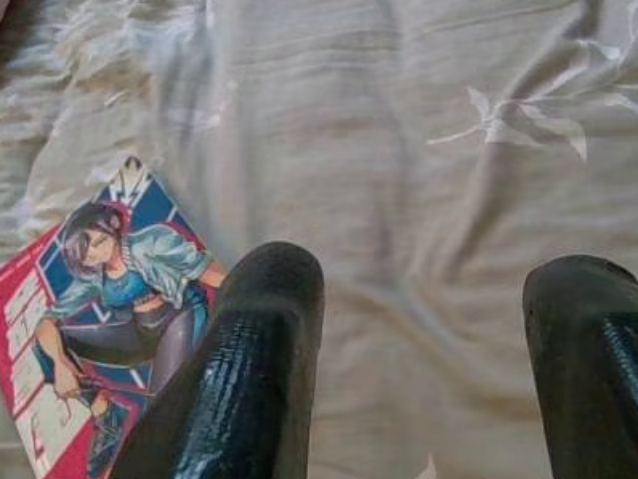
Give me the depth of the book at (x=85, y=343). Roughly is fine. I'd say 15 in.
Give me the depth of the spot at (x=279, y=85). Roughly is fine. I'd say 18 in.
Give me the depth of the spot at (x=130, y=383). Roughly is fine. I'd say 14 in.
Give me the depth of the spot at (x=486, y=414). Roughly is fine. I'd say 12 in.
Give me the depth of the spot at (x=175, y=103). Roughly is fine. I'd say 19 in.
Give me the depth of the spot at (x=403, y=476). Roughly is fine. I'd say 12 in.
How far is the spot at (x=130, y=383) away from the book at (x=85, y=343)? Roughly is fine. Straight line: 2 in.
How far away from the viewer does the spot at (x=39, y=79) sit? Roughly is fine. I'd estimate 22 in.
